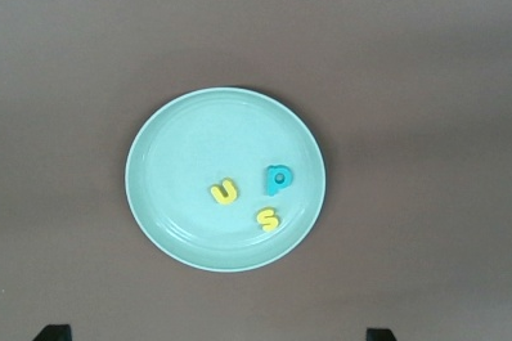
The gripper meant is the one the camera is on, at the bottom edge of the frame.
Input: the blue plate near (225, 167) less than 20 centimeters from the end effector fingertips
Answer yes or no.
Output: No.
